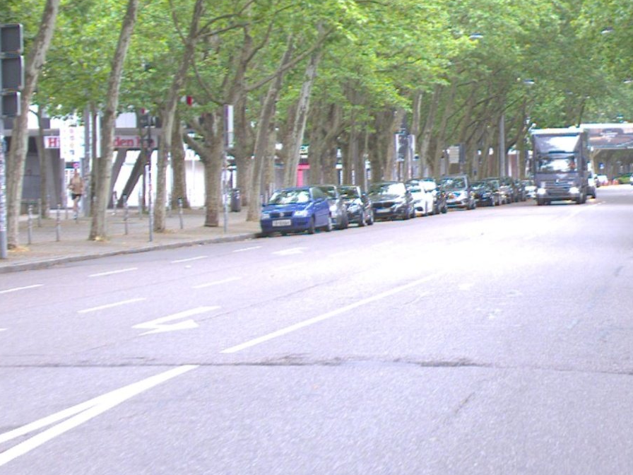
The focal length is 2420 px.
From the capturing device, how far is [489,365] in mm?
18321

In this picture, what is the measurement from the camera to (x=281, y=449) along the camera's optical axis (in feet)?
42.1

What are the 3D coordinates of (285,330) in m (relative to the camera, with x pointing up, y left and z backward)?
(-0.86, 0.28, -22.70)

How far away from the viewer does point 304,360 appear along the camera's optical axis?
18.7 meters

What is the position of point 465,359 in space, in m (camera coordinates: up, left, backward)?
(-0.93, -1.15, -18.64)

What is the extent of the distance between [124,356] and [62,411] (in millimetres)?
4879

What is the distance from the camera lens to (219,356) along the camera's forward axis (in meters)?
19.4

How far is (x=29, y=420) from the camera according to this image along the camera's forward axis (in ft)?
47.3

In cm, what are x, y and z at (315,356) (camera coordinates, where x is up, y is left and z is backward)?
(-95, 1, -1938)

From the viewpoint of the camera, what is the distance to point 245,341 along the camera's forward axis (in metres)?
21.4

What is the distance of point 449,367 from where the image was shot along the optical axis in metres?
18.1

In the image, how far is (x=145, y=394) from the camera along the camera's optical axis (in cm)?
1599

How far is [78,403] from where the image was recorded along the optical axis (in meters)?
15.5
